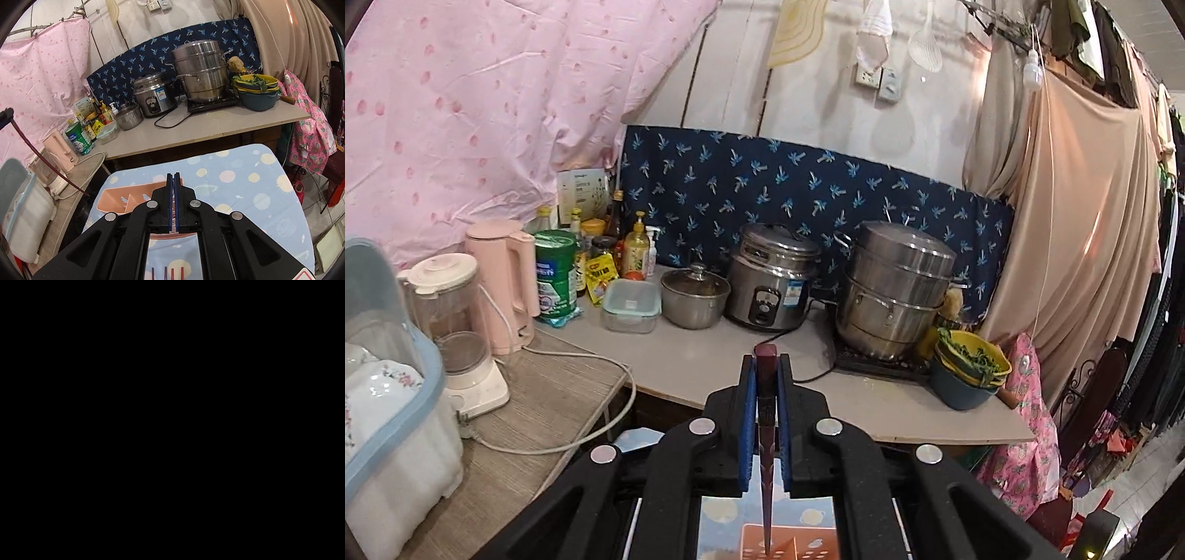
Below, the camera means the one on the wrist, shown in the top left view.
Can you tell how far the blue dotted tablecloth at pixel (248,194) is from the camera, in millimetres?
290 millimetres

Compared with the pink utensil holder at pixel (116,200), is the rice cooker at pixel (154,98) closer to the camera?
No

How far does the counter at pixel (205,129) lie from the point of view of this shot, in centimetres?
54.9 centimetres

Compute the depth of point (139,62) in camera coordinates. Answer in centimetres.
85.9 centimetres

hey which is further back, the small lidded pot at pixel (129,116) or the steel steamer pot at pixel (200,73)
The small lidded pot

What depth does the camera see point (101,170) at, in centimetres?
63.9 centimetres

